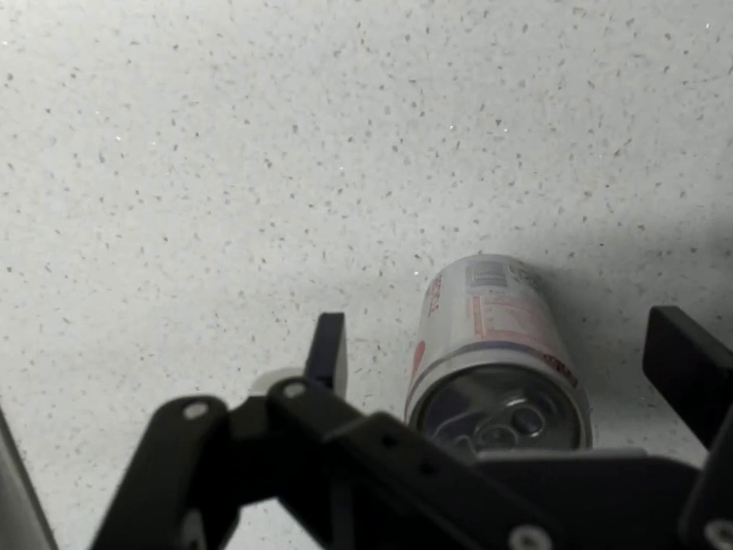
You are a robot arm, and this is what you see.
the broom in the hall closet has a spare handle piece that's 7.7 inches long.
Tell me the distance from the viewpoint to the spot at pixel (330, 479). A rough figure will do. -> Judging by eye, the spot at pixel (330, 479) is 4 inches from the camera.
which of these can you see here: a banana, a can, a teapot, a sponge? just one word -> can
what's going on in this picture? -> a black gripper is positioned around a drink can on a pale speckled surface.
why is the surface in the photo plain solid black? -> it isn't black, it's a pale surface with little dark specks.
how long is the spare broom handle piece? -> 7.7 inches
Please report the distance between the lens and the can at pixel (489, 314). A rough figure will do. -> From the viewpoint of this photo, the can at pixel (489, 314) is 7 inches away.
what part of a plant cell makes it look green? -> the chloroplasts
